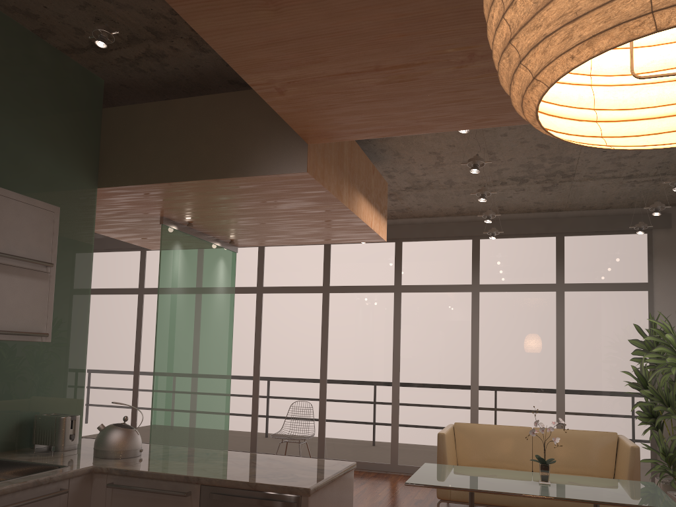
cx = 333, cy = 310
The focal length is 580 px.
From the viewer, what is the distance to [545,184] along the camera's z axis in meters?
6.20

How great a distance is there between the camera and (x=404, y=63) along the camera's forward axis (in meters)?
2.57

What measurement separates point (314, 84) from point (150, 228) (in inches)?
119

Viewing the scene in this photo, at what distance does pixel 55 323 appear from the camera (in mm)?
3698

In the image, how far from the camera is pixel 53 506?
9.09 feet

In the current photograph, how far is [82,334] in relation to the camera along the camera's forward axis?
3.92 metres

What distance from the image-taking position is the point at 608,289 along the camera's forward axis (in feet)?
23.0

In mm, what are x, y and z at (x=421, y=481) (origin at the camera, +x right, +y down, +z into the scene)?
(675, 1322, 4491)

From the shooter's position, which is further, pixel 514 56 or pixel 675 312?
pixel 675 312

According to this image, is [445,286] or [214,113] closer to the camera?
[214,113]

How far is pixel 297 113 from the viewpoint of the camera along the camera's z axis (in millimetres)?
3126

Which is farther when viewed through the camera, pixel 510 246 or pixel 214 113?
pixel 510 246

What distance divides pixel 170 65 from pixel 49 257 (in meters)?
1.59

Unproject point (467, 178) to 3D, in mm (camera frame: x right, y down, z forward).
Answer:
(1391, -1372, 6077)

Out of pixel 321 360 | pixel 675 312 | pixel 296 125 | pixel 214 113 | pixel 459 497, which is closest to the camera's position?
pixel 296 125

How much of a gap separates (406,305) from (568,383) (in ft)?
7.31

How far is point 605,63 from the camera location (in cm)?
79

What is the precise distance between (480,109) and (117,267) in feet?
24.8

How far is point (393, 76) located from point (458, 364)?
5296mm

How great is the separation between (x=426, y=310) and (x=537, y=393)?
1.72 m

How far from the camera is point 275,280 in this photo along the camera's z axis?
8.42 meters

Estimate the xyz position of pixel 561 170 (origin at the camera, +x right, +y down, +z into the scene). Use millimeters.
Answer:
(2245, -1374, 5742)

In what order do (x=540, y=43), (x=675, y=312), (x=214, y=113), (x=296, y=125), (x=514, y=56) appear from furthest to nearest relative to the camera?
(x=675, y=312) > (x=214, y=113) > (x=296, y=125) > (x=514, y=56) > (x=540, y=43)
